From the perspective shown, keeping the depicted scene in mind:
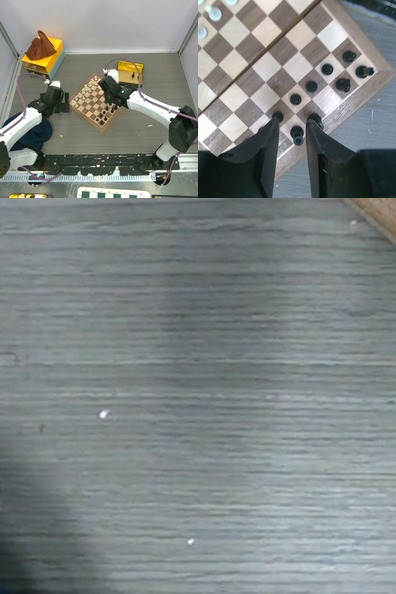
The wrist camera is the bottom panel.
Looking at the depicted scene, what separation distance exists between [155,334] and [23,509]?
6.6 cm

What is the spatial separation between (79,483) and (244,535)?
51mm

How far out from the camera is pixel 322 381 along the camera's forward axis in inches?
8.92

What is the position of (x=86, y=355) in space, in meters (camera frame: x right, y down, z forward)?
(-0.031, -0.012, 0.230)

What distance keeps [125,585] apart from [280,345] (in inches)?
3.39

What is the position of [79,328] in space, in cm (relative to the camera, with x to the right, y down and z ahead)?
(-3.3, -1.9, 22.9)

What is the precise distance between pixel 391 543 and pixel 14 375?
0.120 meters

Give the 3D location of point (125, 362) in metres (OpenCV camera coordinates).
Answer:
(-0.020, -0.010, 0.230)

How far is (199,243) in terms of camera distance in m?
0.221

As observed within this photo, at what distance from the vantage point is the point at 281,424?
23.0cm

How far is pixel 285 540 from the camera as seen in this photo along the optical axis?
0.238m

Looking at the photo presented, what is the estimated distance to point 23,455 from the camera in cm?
23.9

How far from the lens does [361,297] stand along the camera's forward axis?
221 mm

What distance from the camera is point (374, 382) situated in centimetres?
22.6

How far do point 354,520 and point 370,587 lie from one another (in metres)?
0.022

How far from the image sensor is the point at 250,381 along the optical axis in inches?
8.99

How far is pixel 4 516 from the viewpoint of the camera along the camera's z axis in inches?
9.58
